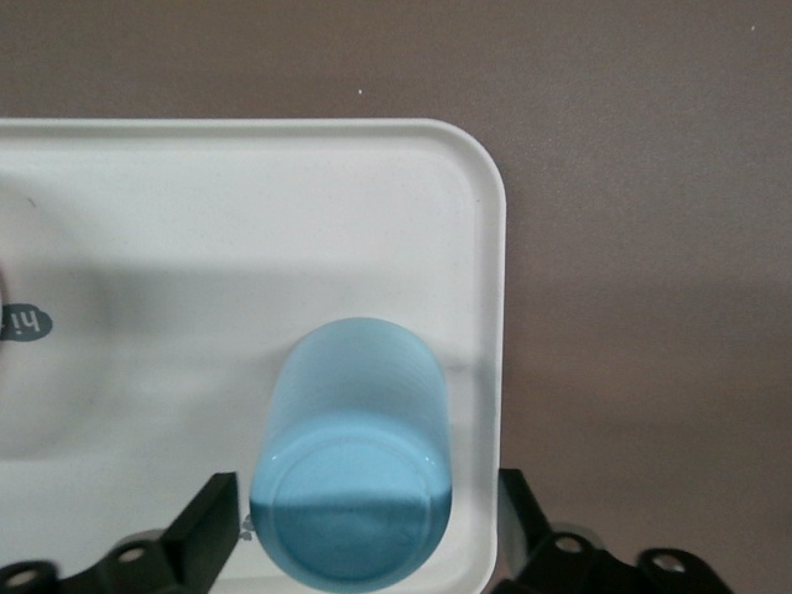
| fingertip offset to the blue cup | Left: 0.2cm; up: 1.9cm; back: 4.0cm |
